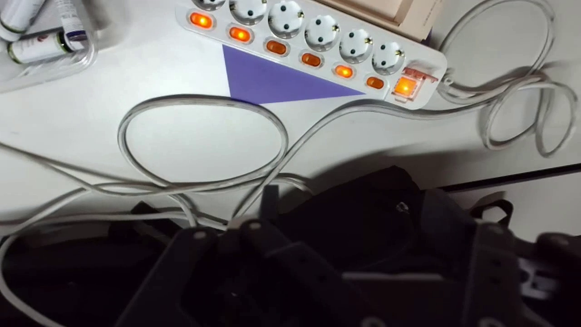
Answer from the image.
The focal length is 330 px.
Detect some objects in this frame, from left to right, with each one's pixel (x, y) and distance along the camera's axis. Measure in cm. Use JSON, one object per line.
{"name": "clear plastic tray", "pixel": [13, 76], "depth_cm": 38.7}
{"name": "white cylindrical bottle", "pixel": [41, 47], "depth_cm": 36.7}
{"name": "white cylindrical bottle", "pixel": [74, 30], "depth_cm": 34.6}
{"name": "white cable", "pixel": [89, 180], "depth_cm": 47.7}
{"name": "purple triangle", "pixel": [252, 78], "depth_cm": 42.4}
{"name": "white power strip", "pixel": [310, 37], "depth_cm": 38.2}
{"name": "black bag", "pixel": [380, 221], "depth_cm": 40.2}

